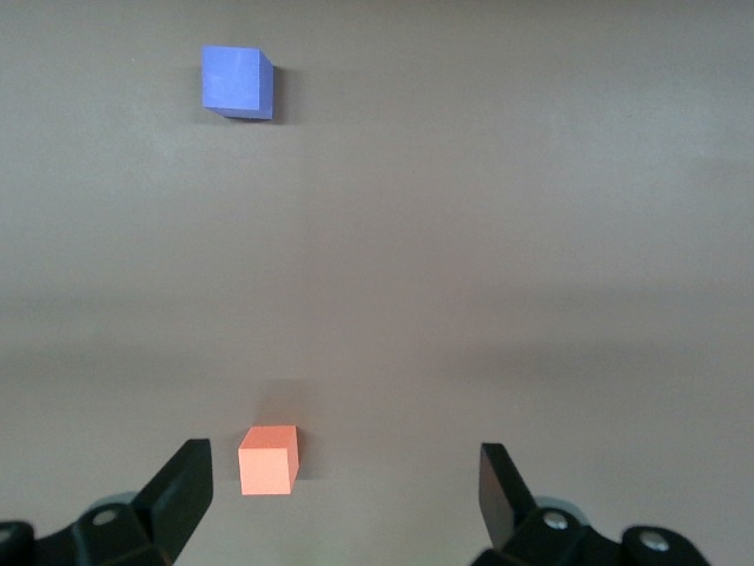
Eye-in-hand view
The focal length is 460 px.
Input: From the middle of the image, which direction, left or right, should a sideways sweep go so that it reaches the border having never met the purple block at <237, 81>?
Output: right
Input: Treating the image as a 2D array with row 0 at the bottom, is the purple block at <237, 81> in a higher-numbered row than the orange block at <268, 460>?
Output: yes
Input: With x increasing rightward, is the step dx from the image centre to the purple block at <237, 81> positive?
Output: no
